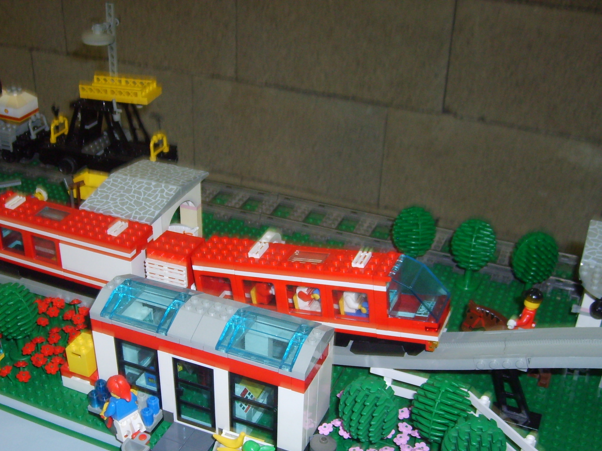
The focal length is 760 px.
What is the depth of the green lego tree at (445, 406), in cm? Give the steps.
Endpoints: (467, 389), (421, 437)
True span ≈ 3.9 cm
Span in the image = √((467 − 421)² + (437 − 389)²) = 66 px
Distance from the camera = focal length × true span / span in the image = 760 × 3.9 / 66 = 44.9 cm
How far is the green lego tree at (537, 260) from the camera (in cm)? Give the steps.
Endpoints: (528, 233), (528, 288)
True span ≈ 4.4 cm
Span in the image = 288 − 233 = 55 px
Distance from the camera = focal length × true span / span in the image = 760 × 4.4 / 55 = 60.8 cm
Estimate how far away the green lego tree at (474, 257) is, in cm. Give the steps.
Endpoints: (493, 229), (459, 286)
True span ≈ 5.4 cm
Span in the image = √((493 − 459)² + (286 − 229)²) = 66 px
Distance from the camera = focal length × true span / span in the image = 760 × 5.4 / 66 = 62.2 cm
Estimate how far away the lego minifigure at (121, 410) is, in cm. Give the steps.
Endpoints: (120, 375), (144, 445)
True span ≈ 4.7 cm
Span in the image = √((144 − 120)² + (445 − 375)²) = 74 px
Distance from the camera = focal length × true span / span in the image = 760 × 4.7 / 74 = 48.3 cm
